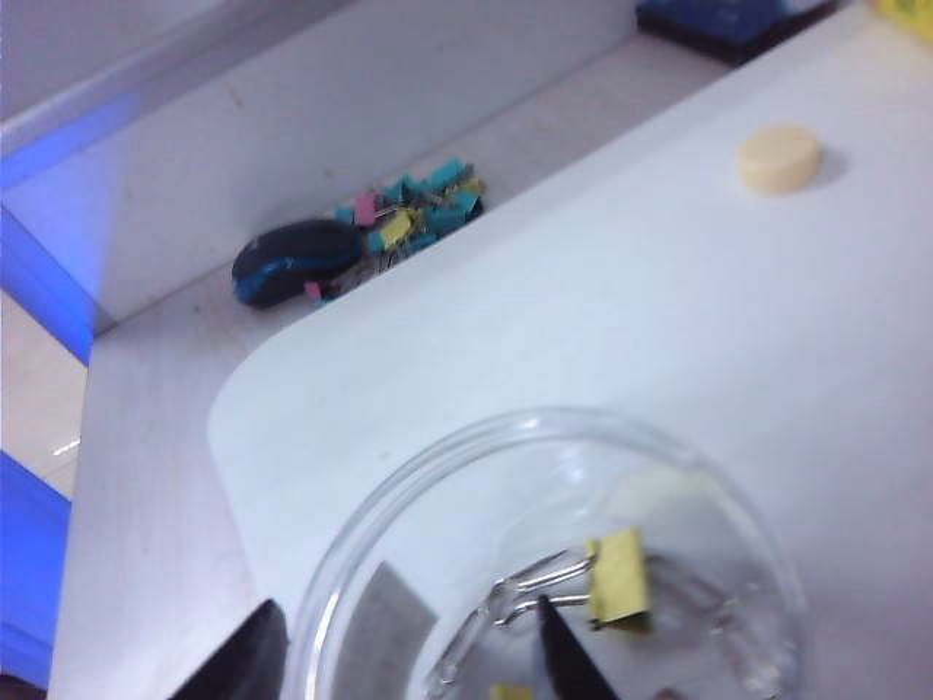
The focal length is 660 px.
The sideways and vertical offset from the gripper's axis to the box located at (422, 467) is 0.006 m left and 0.029 m down.
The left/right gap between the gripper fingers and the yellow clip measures 0.047 m right.
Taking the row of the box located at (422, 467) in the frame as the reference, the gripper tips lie below it.
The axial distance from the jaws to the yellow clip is 0.060 m.
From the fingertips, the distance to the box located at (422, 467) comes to 0.069 m.
